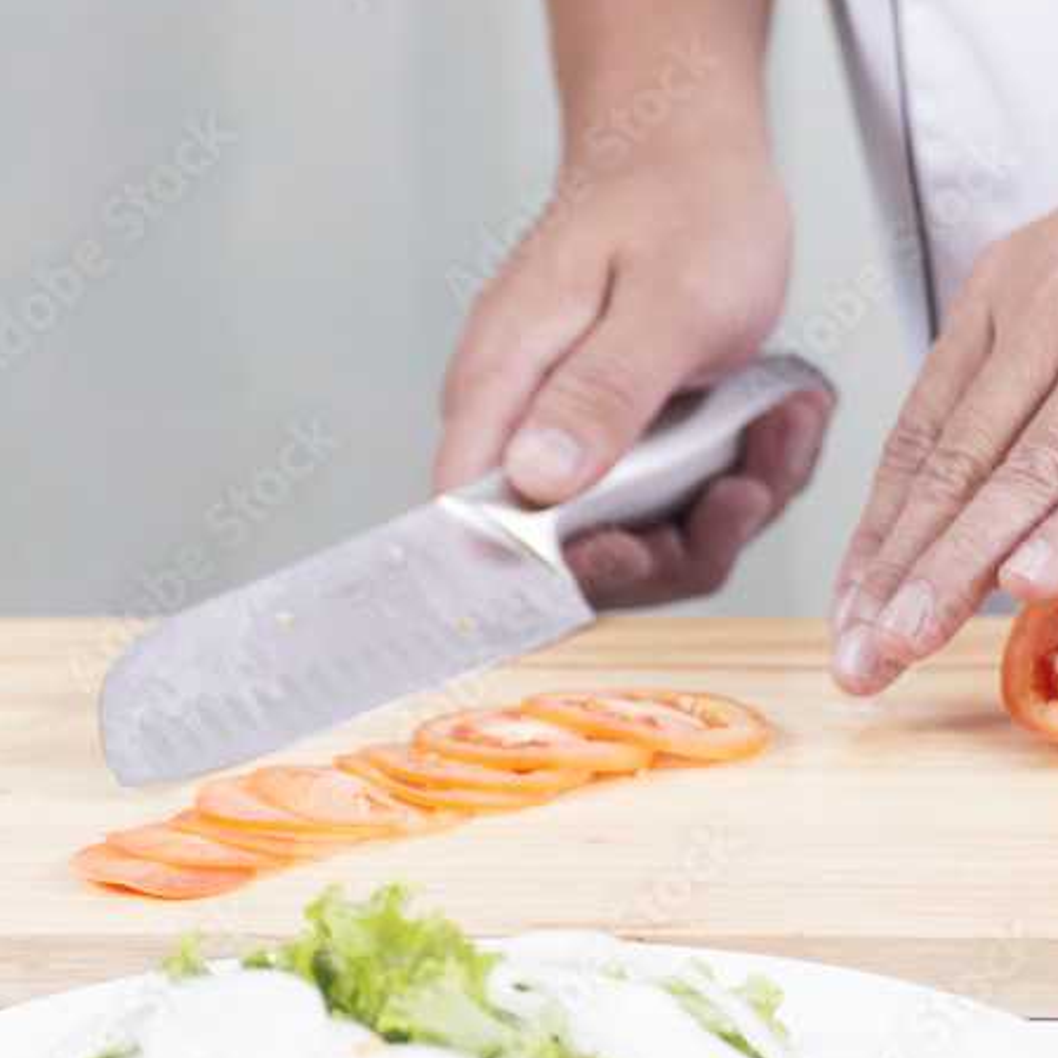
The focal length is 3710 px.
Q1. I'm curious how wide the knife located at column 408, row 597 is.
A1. around 4.3 cm

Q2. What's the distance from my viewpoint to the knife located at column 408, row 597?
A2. around 96.7 cm

